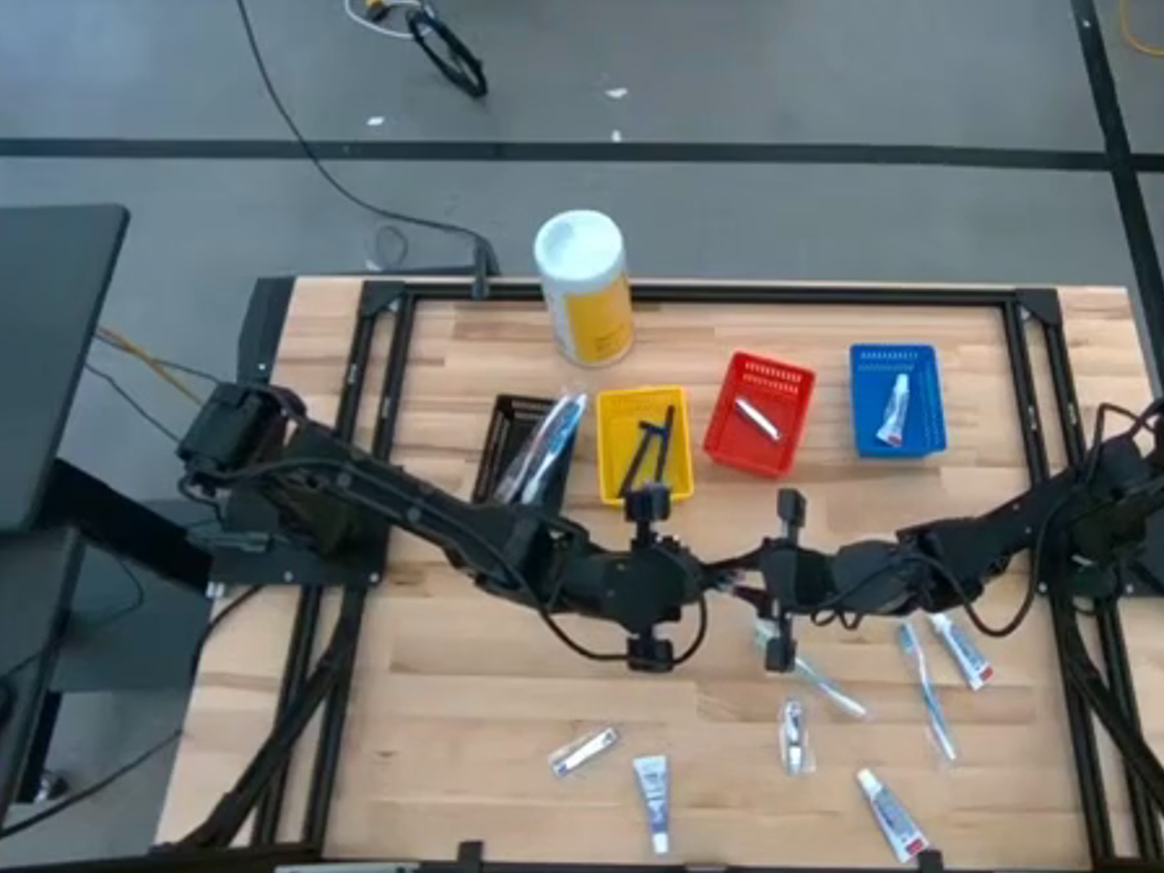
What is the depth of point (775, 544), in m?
0.841
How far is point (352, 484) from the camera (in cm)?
66.4
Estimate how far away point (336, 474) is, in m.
0.660
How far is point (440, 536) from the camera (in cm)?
69.3
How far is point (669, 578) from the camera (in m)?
0.770
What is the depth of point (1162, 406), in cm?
68.9
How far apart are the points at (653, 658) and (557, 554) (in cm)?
16.1
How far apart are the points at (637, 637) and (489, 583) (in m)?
0.181
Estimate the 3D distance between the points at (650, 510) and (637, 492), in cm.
2.8
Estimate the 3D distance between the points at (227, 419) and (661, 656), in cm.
43.7
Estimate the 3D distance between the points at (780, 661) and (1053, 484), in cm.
29.9
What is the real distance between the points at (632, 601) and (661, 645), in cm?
12.6
